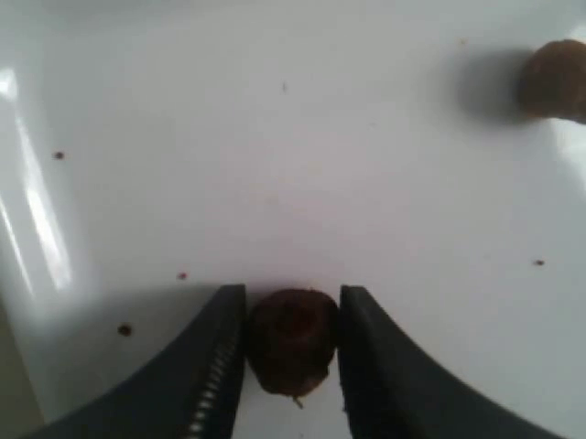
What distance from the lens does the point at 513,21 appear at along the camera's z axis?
0.126m

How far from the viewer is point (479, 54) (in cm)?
12.6

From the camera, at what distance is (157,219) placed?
0.384 feet

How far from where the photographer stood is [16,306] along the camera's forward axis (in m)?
0.109

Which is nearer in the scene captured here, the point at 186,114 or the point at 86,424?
the point at 86,424

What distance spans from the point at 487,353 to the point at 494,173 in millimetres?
56

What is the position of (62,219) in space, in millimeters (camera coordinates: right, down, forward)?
(-56, 5, 112)

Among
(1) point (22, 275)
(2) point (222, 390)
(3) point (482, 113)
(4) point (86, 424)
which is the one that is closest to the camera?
(4) point (86, 424)

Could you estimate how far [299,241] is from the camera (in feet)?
0.409

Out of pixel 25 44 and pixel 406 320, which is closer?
pixel 25 44

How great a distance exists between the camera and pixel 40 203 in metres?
0.109

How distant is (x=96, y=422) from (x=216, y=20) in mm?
91

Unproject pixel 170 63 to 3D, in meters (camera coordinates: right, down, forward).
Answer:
(-0.030, -0.034, 0.112)

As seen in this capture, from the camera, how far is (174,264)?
11.9cm

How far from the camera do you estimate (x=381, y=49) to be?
121 millimetres

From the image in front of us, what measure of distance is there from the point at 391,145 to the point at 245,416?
0.087 m

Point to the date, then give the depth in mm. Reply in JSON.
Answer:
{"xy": [292, 344], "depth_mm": 105}
